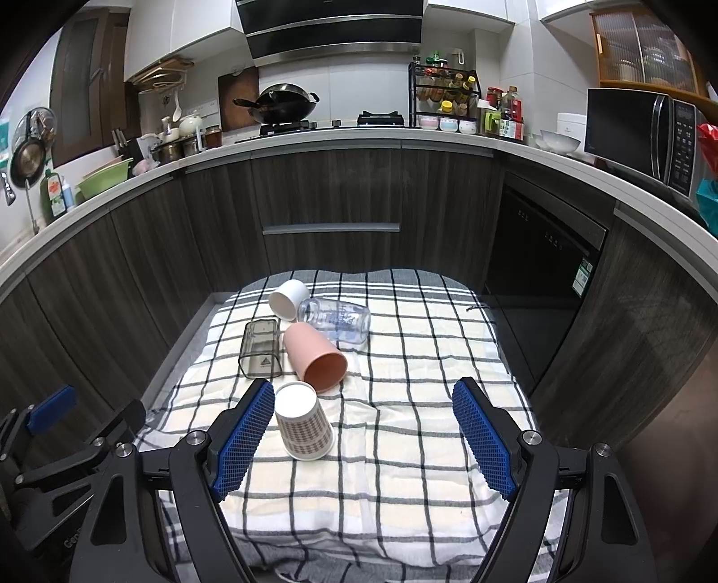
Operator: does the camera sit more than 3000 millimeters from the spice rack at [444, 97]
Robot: no
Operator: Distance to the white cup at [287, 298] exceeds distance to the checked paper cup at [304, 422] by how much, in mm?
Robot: 232 millimeters
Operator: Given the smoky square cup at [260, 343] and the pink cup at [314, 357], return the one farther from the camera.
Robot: the smoky square cup
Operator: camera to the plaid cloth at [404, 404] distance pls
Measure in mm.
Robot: 381 millimeters
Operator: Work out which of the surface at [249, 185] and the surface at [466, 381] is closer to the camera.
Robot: the surface at [466, 381]
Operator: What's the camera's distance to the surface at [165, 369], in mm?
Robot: 971 millimeters
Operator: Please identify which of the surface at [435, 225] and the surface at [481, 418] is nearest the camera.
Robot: the surface at [481, 418]
